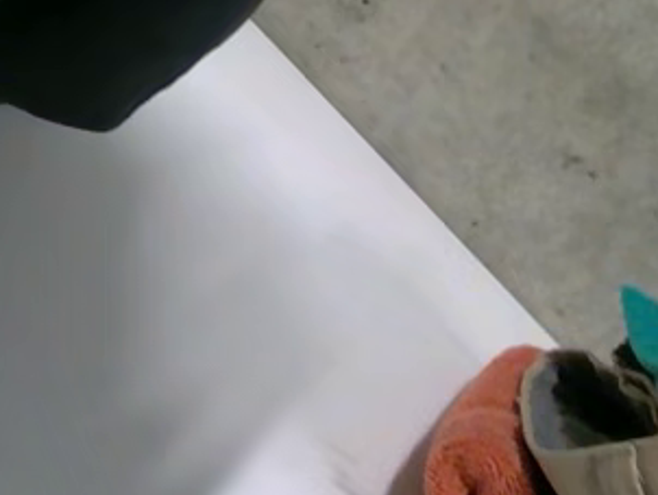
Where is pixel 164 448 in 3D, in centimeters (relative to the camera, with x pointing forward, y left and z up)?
(27.0, 5.1, -6.2)

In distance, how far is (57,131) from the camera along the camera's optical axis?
1.134 feet

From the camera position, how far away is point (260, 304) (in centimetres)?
37.4

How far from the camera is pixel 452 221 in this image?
0.69 metres

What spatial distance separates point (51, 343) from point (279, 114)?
13.24 inches

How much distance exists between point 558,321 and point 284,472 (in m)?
0.43

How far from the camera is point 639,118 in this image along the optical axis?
634 mm

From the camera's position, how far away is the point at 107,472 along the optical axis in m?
0.25

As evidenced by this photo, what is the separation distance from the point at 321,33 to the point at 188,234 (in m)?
0.36

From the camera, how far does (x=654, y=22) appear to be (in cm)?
61.5

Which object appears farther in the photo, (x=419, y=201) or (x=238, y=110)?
(x=419, y=201)

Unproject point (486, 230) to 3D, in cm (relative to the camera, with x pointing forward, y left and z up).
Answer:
(68.7, -12.4, 1.5)

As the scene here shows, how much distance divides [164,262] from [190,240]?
0.03 metres

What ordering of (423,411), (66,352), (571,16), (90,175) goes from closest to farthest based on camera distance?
(66,352), (90,175), (423,411), (571,16)

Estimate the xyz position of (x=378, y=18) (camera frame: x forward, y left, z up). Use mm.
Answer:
(668, -38, 180)

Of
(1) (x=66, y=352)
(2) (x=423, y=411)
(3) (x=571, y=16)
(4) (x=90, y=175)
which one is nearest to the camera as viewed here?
(1) (x=66, y=352)

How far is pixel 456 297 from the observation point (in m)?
0.58

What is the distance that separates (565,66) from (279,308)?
14.21 inches

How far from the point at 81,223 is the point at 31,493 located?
0.393 ft

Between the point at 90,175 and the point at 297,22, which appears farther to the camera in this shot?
the point at 297,22

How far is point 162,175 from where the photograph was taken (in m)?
0.39

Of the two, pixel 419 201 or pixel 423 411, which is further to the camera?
pixel 419 201

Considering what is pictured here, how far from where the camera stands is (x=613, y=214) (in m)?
0.66
